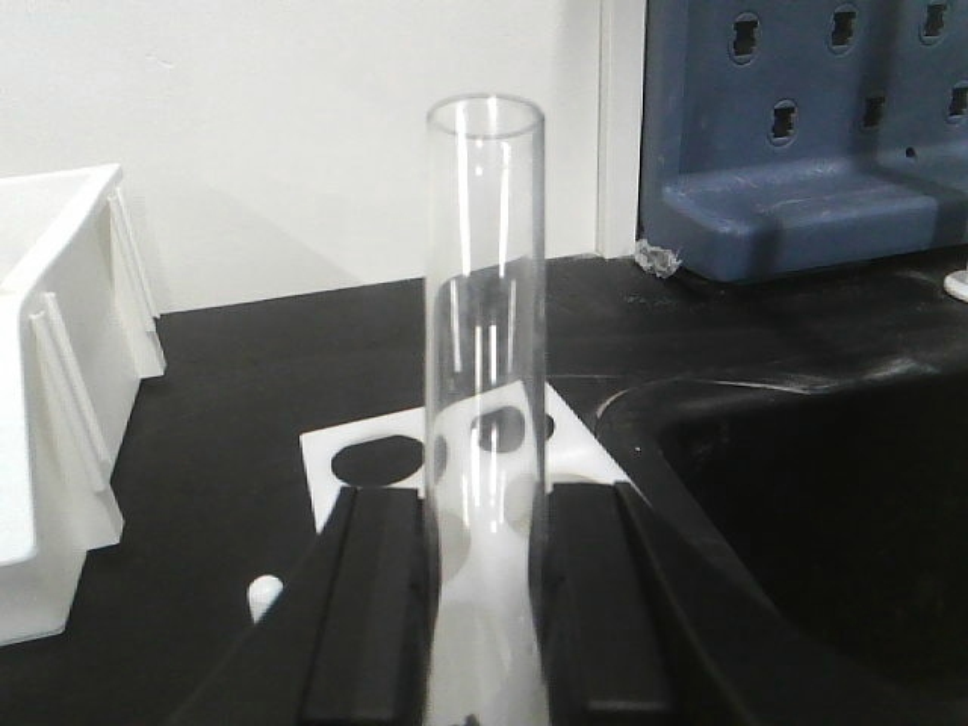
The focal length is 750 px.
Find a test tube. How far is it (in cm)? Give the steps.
Location: (486, 260)
Endpoints: (427, 409), (543, 409)
Apparent size = 543 - 427 = 116 px
Real size ≈ 1.7 cm
Distance from the camera = focal length * real size / apparent size = 750 * 1.7 / 116 = 11.0 cm
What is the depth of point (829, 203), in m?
0.47
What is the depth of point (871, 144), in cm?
53.0
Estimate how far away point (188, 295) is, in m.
0.49
